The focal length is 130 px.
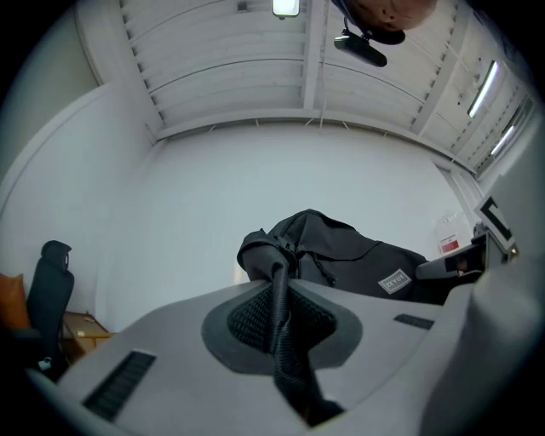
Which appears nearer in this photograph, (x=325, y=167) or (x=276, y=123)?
(x=325, y=167)

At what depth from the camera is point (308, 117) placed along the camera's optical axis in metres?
1.17

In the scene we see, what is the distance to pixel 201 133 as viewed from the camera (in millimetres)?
1269

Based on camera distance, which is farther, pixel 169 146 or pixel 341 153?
pixel 169 146

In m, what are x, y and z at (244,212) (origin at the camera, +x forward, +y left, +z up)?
(0.760, 0.176, 0.027)

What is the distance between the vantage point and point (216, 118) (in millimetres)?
1129

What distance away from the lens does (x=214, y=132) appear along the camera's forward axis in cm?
125.4

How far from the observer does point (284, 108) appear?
3.697ft

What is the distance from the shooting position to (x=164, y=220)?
727 mm

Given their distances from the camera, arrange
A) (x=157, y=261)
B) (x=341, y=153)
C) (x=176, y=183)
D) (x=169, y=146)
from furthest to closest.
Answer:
1. (x=169, y=146)
2. (x=341, y=153)
3. (x=176, y=183)
4. (x=157, y=261)

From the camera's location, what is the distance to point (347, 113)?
3.630 feet

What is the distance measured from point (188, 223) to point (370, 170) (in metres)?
1.47

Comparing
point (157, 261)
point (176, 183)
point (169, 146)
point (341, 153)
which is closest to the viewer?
point (157, 261)

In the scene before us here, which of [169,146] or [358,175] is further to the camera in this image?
[169,146]

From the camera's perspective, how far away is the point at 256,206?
780 mm

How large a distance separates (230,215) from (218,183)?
30.0cm

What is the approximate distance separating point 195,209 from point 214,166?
1.350 feet

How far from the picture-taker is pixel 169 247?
64.4cm

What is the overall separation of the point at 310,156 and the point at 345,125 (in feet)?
2.80

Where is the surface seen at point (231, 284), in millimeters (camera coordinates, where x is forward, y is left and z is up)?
(572, 211, -335)

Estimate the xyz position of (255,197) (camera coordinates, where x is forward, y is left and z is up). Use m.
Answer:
(0.812, 0.117, 0.127)

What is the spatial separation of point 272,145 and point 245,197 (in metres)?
0.62

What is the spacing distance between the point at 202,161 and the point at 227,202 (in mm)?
561
